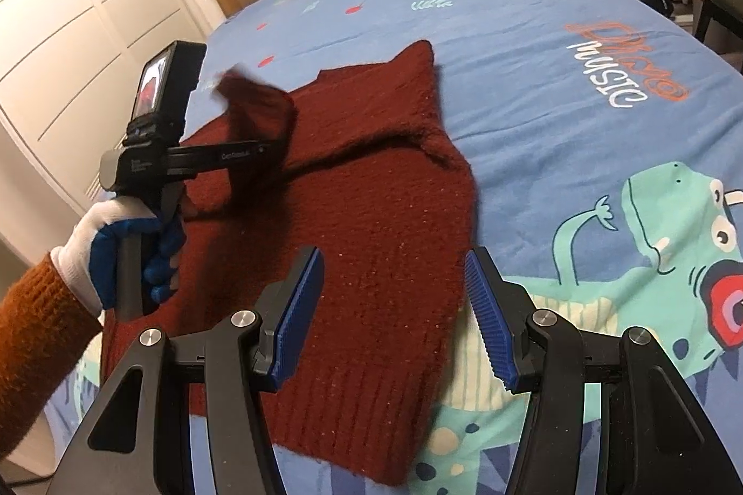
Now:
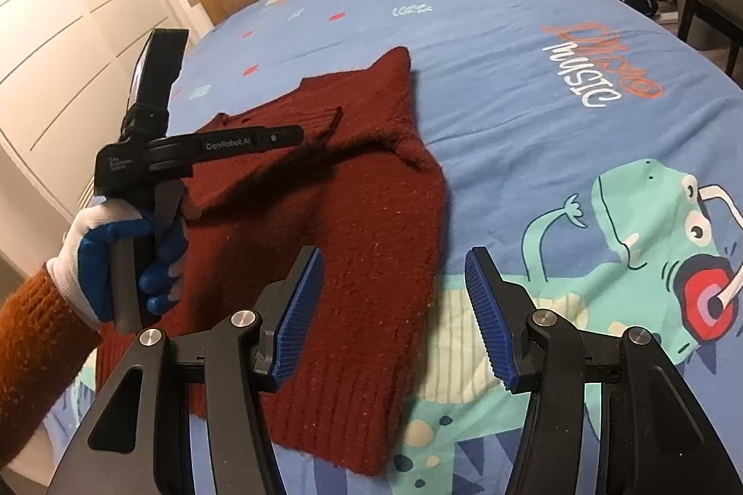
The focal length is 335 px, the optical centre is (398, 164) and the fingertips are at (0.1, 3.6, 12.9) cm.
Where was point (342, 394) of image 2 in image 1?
[364, 401]
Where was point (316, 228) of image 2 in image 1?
[337, 226]
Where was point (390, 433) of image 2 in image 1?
[415, 442]
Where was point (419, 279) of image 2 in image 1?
[449, 281]
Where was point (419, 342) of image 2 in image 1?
[448, 347]
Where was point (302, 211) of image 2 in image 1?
[321, 208]
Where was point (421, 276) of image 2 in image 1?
[451, 278]
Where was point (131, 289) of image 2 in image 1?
[136, 279]
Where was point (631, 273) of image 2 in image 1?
[660, 278]
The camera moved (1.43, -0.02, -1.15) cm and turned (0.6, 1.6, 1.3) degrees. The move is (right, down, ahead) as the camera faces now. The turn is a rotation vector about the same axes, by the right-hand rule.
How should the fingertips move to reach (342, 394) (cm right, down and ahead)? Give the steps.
Same point in image 1: (364, 401)
Lens distortion: too large to triangulate
Estimated depth ≈ 18.1 cm
Right of the camera ≈ -3.7 cm
Down from the camera ≈ 15.3 cm
From the fingertips = (right, down, depth) - fingertips = (-3.7, 15.3, 18.1) - (0.1, 3.6, 12.9) = (-3.8, 11.7, 5.2) cm
Between the fingers? no
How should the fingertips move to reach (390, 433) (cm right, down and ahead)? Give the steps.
Same point in image 1: (415, 442)
Lens distortion: too large to triangulate
Estimated depth ≈ 15.4 cm
Right of the camera ≈ -0.5 cm
Down from the camera ≈ 16.3 cm
From the fingertips = (right, down, depth) - fingertips = (-0.5, 16.3, 15.4) - (0.1, 3.6, 12.9) = (-0.6, 12.7, 2.5) cm
Between the fingers? no
